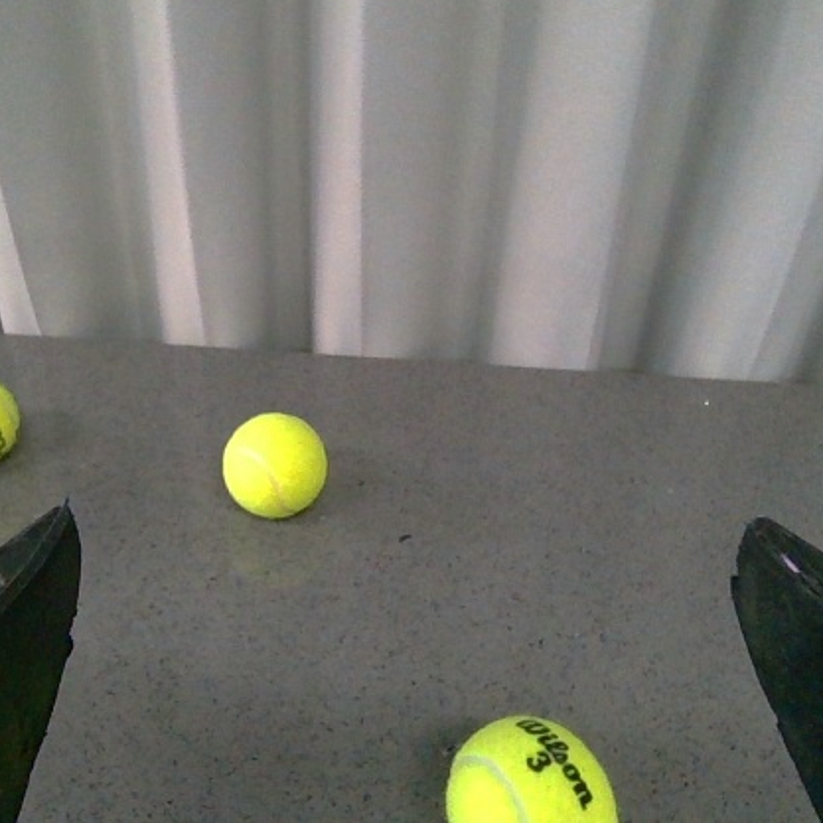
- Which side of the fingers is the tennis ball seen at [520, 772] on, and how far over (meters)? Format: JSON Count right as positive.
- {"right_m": 0.065}
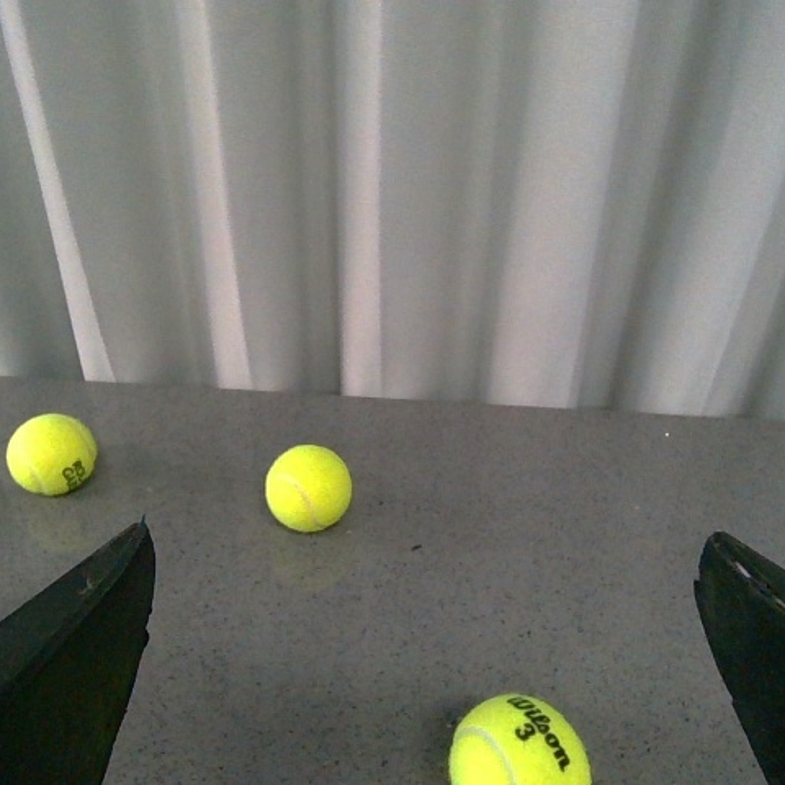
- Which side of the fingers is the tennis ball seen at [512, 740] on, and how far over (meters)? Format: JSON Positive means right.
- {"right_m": 0.062}
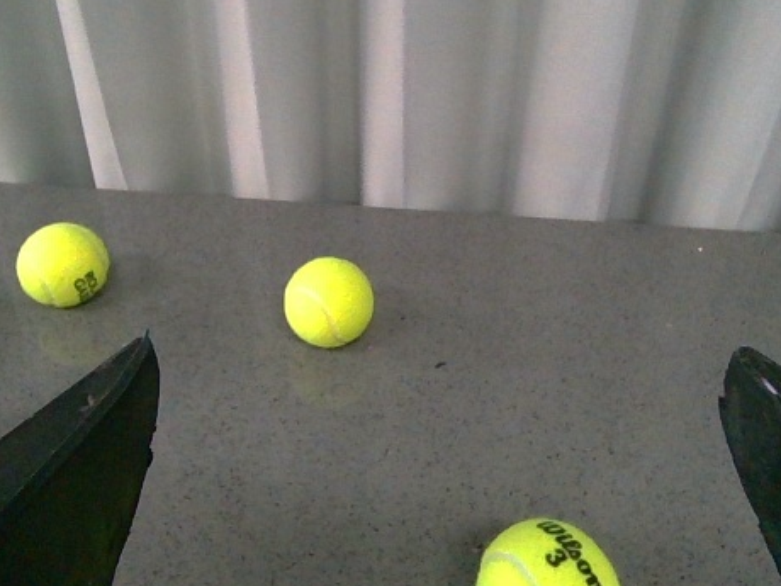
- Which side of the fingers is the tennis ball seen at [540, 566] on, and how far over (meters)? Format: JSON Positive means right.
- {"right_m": 0.066}
